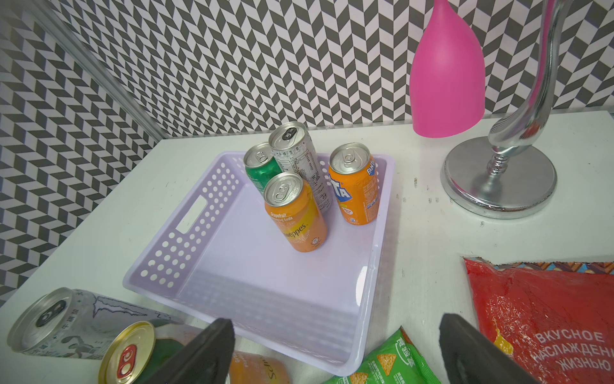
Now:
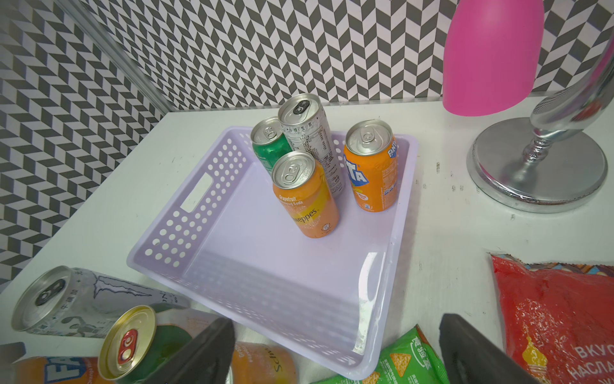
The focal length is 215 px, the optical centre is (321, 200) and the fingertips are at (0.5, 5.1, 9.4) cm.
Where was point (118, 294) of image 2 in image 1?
[116, 314]
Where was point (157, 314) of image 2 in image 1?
[156, 328]
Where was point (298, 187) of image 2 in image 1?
[288, 204]
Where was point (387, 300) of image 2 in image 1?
[370, 303]
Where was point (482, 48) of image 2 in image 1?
[437, 83]
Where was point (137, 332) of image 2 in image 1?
[136, 347]
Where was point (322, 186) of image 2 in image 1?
[310, 203]
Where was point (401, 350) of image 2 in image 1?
[387, 351]
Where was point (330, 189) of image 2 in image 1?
[318, 205]
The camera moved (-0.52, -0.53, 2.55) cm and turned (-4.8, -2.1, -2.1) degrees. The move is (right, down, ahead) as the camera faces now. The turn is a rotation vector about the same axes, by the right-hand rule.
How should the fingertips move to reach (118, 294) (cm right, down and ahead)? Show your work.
Match in image 1: (116, 314)
Lens distortion: small
Without the rotation = (116, 314) rotated by (4.8, 2.1, 2.1) degrees = (134, 282)
Disparity in x = 134 - 118 = 16 px
Pixels from centre = 134 - 321 = -187 px
Depth = (focal length × move right - pixels from centre × move ahead) / disparity = (215 × (-0.52) - (-187) × 2.55) / 16 = (-111.8 - (-476.85)) / 16 = 365.05 / 16 = 22.8 cm
Right of the camera ≈ -21.7 cm
Down from the camera ≈ 9.3 cm
From the fingertips = (right, down, depth) - fingertips = (-21.7, 9.3, 22.8) - (0.5, 5.1, 9.4) = (-22.2, 4.2, 13.4) cm
Would the fingertips close on that exact spot? no
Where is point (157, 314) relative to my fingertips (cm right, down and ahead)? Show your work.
Match in image 1: (156, 328)
Lens distortion: small
Without the rotation = (156, 328) rotated by (4.8, 2.1, 2.1) degrees = (171, 296)
Disparity in y = 296 - 314 = -18 px
Pixels from centre = 296 - 200 = 96 px
Depth = (focal length × move down - pixels from centre × move ahead) / disparity = (215 × (-0.53) - 96 × 2.55) / (-18) = (-113.95 - 244.8) / (-18) = -358.75 / (-18) = 19.9 cm
Right of the camera ≈ -15.3 cm
Down from the camera ≈ 9.9 cm
From the fingertips = (right, down, depth) - fingertips = (-15.3, 9.9, 19.9) - (0.5, 5.1, 9.4) = (-15.8, 4.8, 10.5) cm
Would the fingertips close on that exact spot? no
